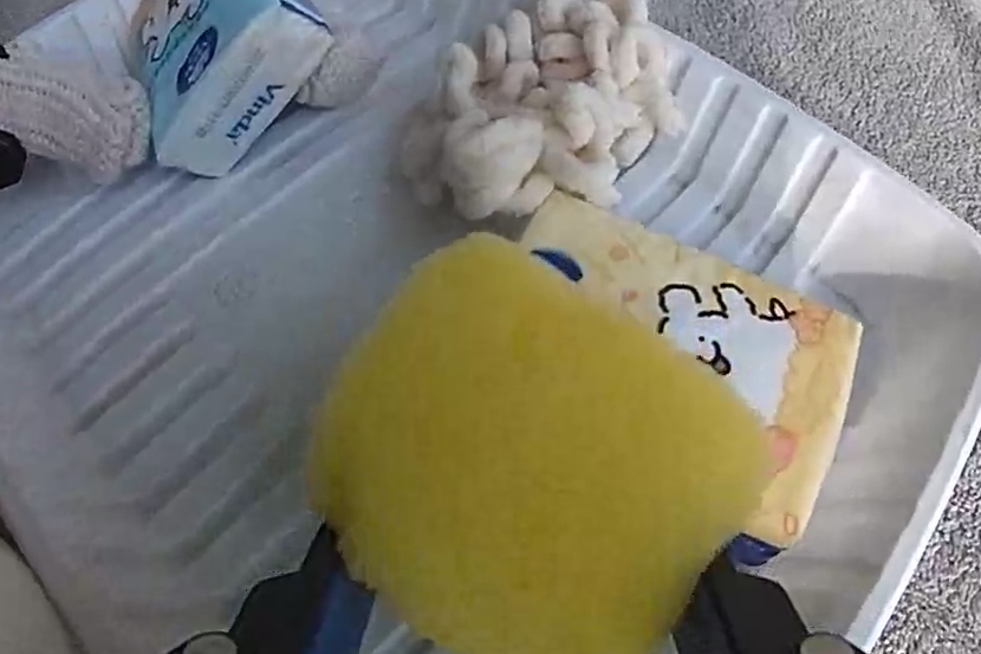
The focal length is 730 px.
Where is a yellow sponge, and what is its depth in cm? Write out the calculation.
Position in the image: (521, 465)
Edge pixels: (351, 350), (691, 590)
Span in pixels = √((691 − 351)² + (590 − 350)²) = 416 px
Real span ≈ 6.1 cm
Distance from the camera = focal length × real span ÷ span in pixels = 730 × 6.1 ÷ 416 = 10.7 cm
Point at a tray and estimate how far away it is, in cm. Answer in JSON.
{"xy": [134, 348], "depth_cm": 15.7}
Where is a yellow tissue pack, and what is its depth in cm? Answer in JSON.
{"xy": [771, 342], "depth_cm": 13.4}
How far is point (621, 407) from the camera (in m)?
0.100
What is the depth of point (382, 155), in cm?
19.3
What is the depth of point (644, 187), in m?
0.192
